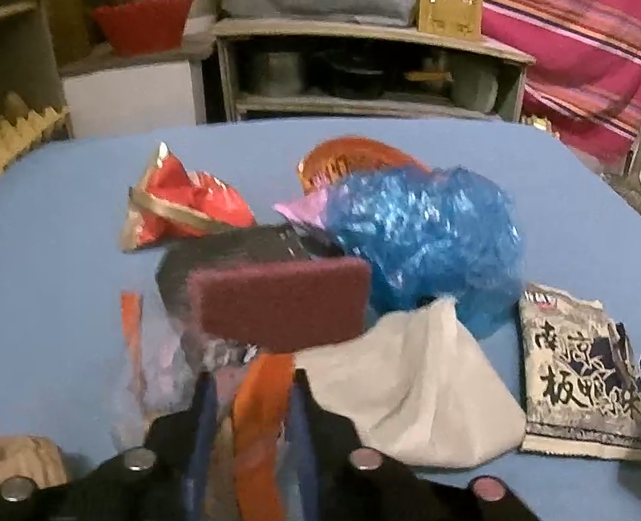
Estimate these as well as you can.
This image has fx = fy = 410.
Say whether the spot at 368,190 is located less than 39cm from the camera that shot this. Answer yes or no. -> yes
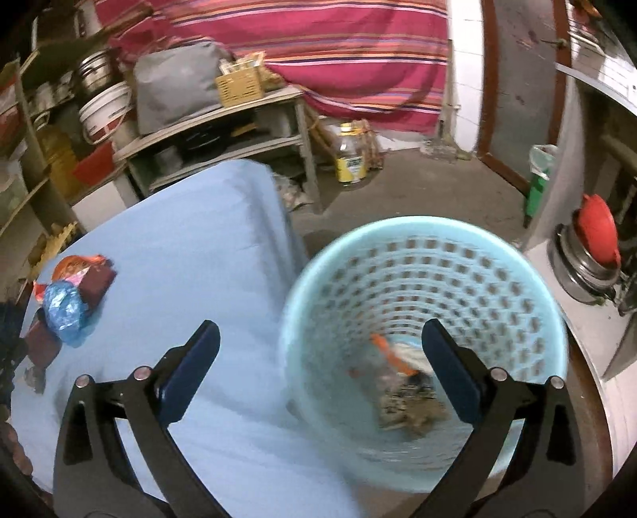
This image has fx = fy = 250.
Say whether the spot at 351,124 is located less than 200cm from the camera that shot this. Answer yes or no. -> yes
